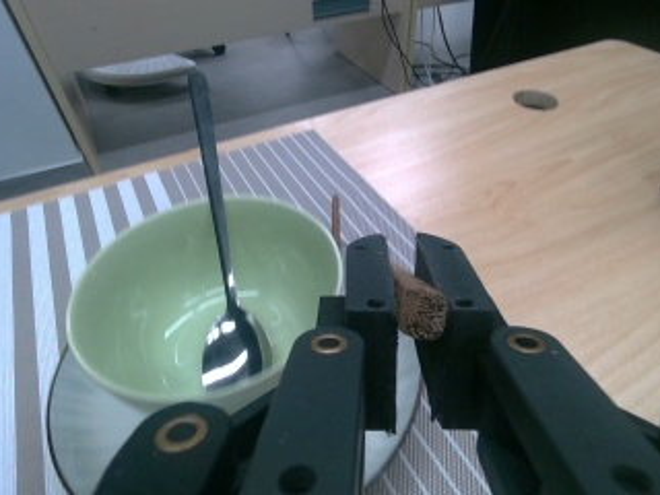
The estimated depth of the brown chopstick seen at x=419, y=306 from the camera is 82 mm.
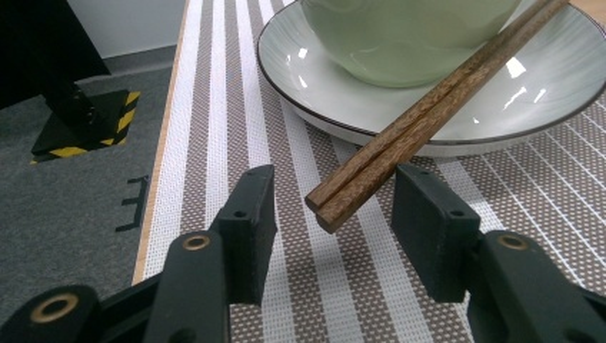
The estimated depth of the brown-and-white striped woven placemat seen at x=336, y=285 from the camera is 118 mm.
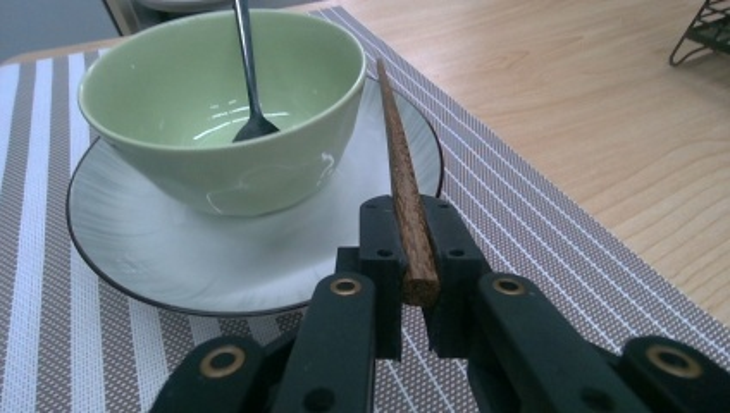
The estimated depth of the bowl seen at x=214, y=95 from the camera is 209 mm.
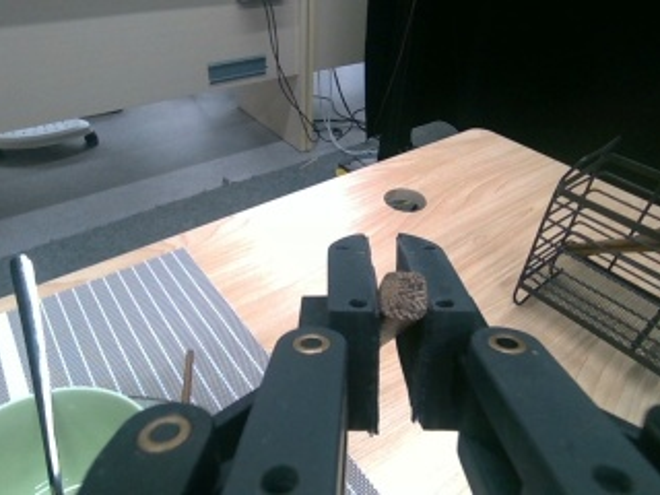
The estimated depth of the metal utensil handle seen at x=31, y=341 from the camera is 230 mm.
